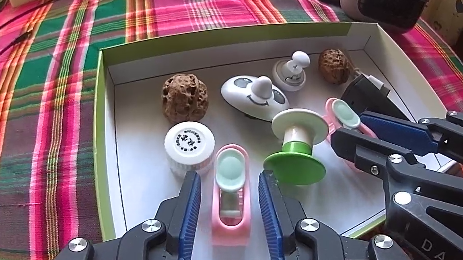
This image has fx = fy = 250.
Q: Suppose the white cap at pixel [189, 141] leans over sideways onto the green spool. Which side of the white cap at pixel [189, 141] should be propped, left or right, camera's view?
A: right
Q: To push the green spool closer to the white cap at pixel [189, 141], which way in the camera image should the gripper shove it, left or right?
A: left
